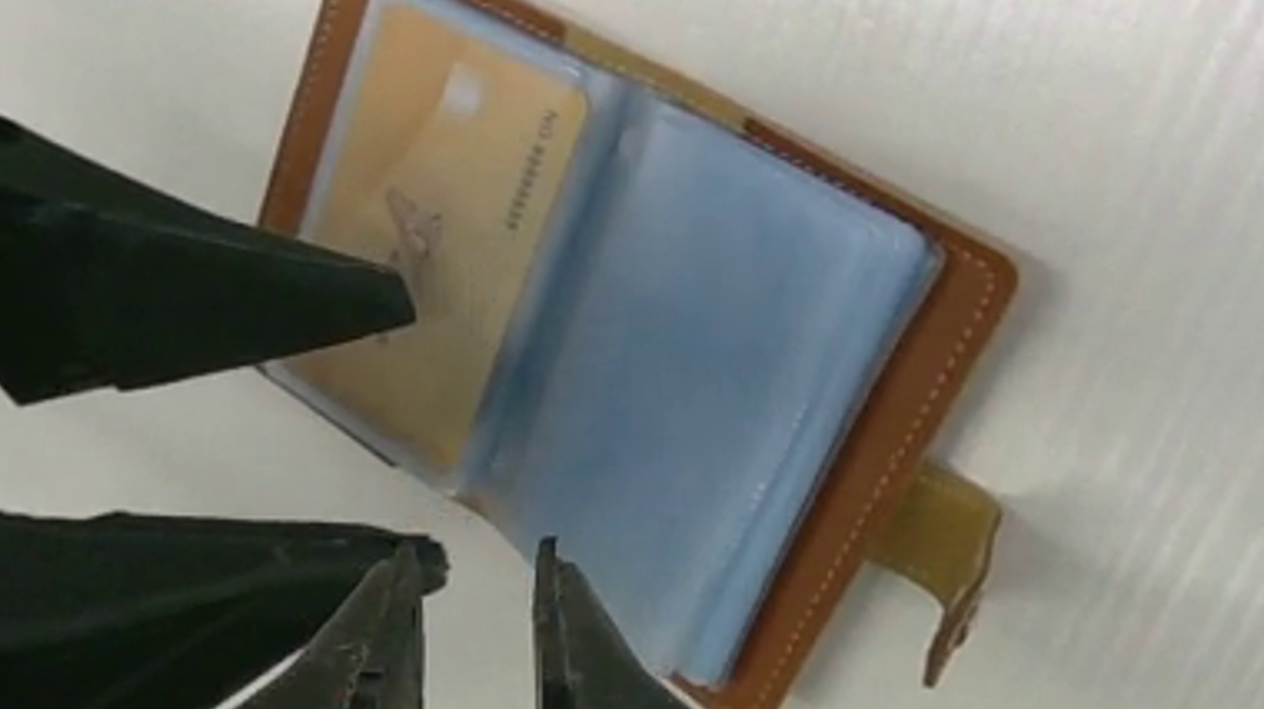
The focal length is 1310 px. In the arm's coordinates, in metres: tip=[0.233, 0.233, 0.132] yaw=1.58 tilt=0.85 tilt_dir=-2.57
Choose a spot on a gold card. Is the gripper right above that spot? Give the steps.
Gold card: pixel (450, 161)
Spot straight below the gripper: (785, 438)
Gap right in the picture ≈ -0.075 m
Gap up in the picture ≈ 0.050 m
Picture right, in the arm's axes = (cos(yaw), sin(yaw)) = (cos(1.58), sin(1.58)) = (-0.009, 1.000)
Picture up, in the arm's axes = (-sin(yaw), cos(yaw)) = (-1.000, -0.009)
Move = gap right * picture right + gap up * picture up = -0.075 * (-0.009, 1.000) + 0.050 * (-1.000, -0.009) = (-0.049, -0.075) m
New position = tip + move = (0.233, 0.233) + (-0.049, -0.075) = (0.184, 0.158) m
Length of the move = sqrt((-0.049)^2 + (-0.075)^2) = 0.090 m
Lined up (within 0.02 m)? 0.090 >= 0.02, so no
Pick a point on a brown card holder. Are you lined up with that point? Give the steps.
Brown card holder: pixel (896, 510)
Spot straight below the gripper: (785, 438)
Gap right in the picture ≈ 0.017 m
Gap up in the picture ≈ -0.013 m
Picture right, in the arm's axes = (cos(yaw), sin(yaw)) = (cos(1.58), sin(1.58)) = (-0.009, 1.000)
Picture up, in the arm's axes = (-sin(yaw), cos(yaw)) = (-1.000, -0.009)
Move = gap right * picture right + gap up * picture up = 0.017 * (-0.009, 1.000) + (-0.013) * (-1.000, -0.009) = (0.013, 0.017) m
New position = tip + move = (0.233, 0.233) + (0.013, 0.017) = (0.246, 0.250) m
Length of the move = sqrt(0.013^2 + 0.017^2) = 0.021 m
Lined up (within 0.02 m)? 0.021 >= 0.02, so no
